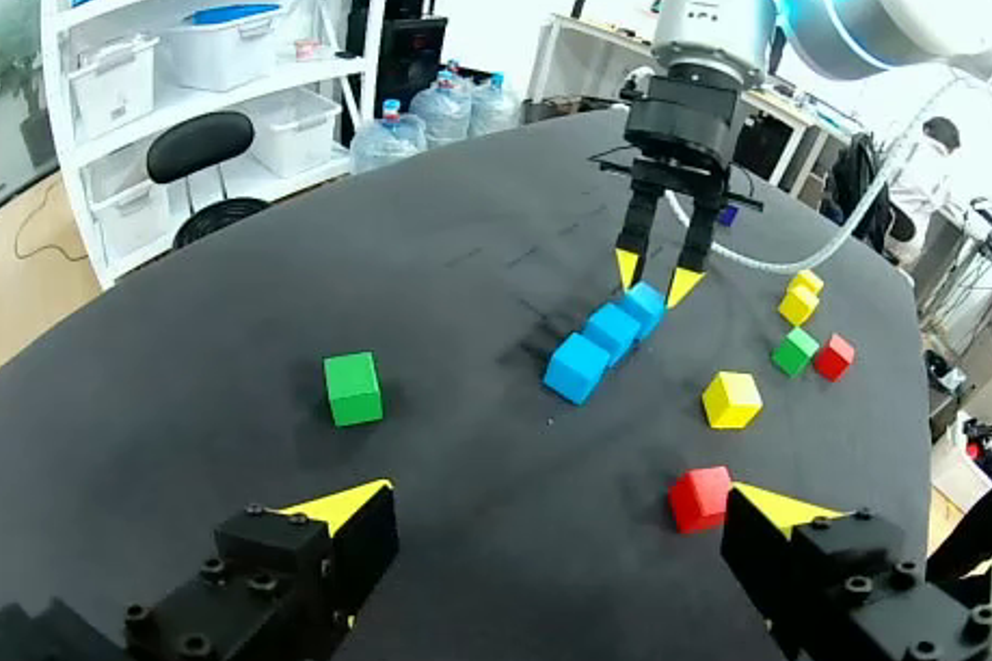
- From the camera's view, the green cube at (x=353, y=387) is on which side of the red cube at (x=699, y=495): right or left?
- Left.
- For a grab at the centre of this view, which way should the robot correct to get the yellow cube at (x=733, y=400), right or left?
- Right.
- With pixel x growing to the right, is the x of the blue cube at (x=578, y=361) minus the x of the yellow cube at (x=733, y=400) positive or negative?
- Negative.
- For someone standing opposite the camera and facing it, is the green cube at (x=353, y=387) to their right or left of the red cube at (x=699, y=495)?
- Right.
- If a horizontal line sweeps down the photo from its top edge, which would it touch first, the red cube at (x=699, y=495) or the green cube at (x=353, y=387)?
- The green cube.
